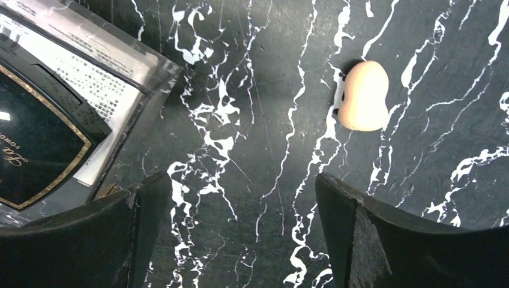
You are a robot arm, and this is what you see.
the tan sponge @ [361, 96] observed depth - 19.9 centimetres
